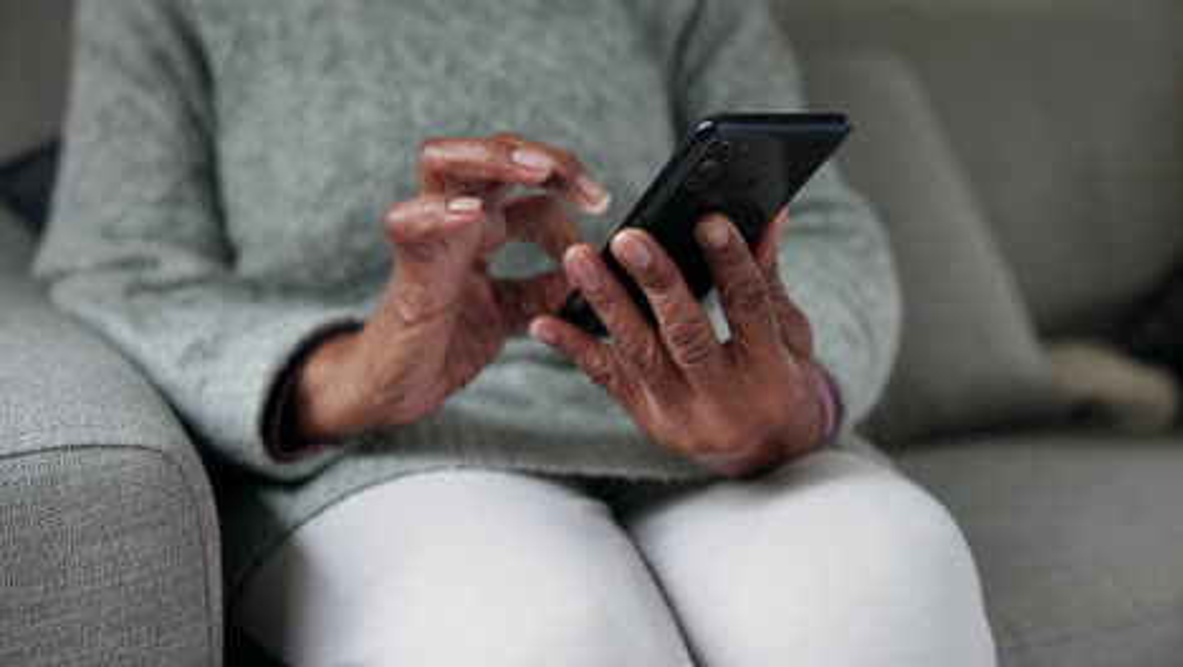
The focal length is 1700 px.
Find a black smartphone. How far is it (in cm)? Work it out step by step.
Position in the image: (721, 185)
Endpoints: (559, 317), (840, 114)
Span in pixels = sqrt((840 - 559)^2 + (317 - 114)^2) = 347 px
True span ≈ 14.5 cm
Distance = focal length * true span / span in pixels = 1700 * 14.5 / 347 = 71.0 cm
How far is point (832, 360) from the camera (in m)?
0.834
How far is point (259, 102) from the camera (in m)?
0.907
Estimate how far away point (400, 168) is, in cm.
88.2
